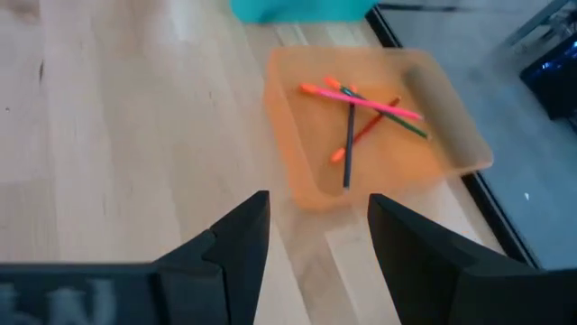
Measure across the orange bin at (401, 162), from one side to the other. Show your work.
Real size ~ 19.0 cm
Edge pixels: (354, 48), (397, 191)
Size in pixels = sqrt((397 - 354)**2 + (191 - 48)**2) = 149 px
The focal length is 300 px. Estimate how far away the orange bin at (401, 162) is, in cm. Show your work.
Distance from the camera = focal length * real size / size in pixels = 300 * 19.0 / 149 = 38.3 cm
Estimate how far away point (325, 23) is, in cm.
48.7
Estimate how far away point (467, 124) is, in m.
0.400
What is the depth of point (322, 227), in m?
0.324
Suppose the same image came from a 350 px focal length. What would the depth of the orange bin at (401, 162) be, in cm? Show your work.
Distance from the camera = focal length * real size / size in pixels = 350 * 19.0 / 149 = 44.6 cm
